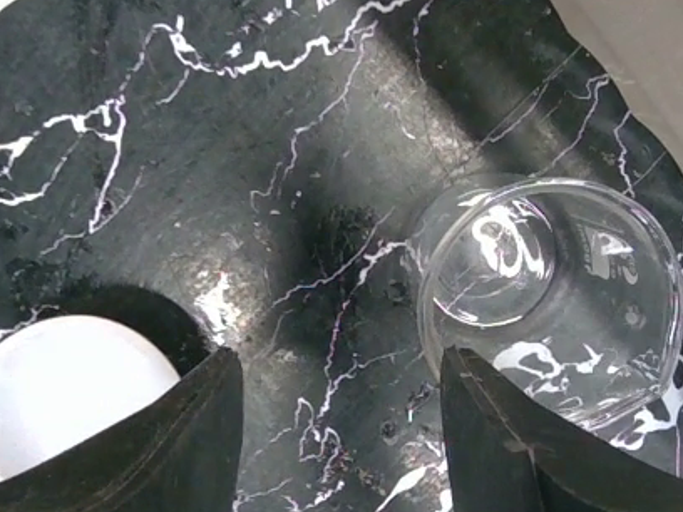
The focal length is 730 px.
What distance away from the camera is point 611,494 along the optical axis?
69mm

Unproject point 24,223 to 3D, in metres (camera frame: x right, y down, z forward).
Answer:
(-0.096, -0.010, 0.222)

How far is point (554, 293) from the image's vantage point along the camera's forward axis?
0.22 metres

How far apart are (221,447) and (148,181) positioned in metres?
0.12

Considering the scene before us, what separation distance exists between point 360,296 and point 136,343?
6.8cm

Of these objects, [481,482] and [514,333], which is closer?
[481,482]

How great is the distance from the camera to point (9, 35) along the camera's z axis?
0.21 m

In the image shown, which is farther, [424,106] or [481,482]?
[424,106]

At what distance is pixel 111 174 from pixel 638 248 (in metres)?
0.16

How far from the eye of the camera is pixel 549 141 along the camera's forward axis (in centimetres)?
21.7

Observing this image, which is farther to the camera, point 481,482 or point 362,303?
point 362,303

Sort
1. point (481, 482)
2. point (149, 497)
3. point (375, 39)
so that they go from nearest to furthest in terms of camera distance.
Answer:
point (149, 497)
point (481, 482)
point (375, 39)

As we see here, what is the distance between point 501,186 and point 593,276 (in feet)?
0.13

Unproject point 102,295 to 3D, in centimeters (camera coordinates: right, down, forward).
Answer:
(-7.4, 1.2, 22.5)

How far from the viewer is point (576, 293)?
8.82 inches

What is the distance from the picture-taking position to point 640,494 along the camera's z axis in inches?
2.68

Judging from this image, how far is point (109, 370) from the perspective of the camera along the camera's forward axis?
0.683 feet

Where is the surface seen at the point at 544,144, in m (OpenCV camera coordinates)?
(0.061, -0.033, 0.217)

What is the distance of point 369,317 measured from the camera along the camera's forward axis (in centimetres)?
22.6

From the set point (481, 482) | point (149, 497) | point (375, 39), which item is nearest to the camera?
point (149, 497)

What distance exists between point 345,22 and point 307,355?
0.10 metres

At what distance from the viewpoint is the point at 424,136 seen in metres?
0.22

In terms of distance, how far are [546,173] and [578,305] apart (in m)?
0.04
